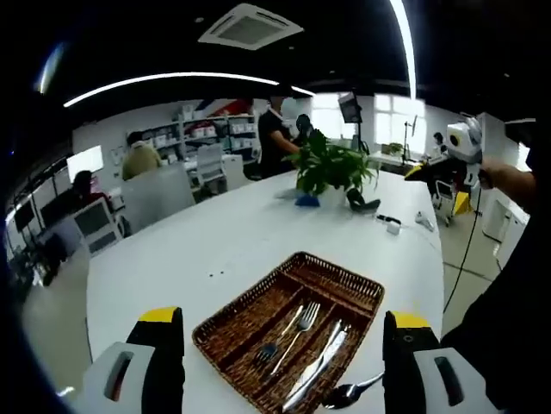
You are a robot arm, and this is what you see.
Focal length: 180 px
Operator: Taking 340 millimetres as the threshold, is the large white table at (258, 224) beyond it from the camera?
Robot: Yes.
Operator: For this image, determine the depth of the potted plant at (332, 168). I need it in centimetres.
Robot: It's 66.4 centimetres away.
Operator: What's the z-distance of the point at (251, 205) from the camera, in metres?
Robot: About 0.903 metres from the camera.
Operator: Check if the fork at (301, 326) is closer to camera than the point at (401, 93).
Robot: Yes.
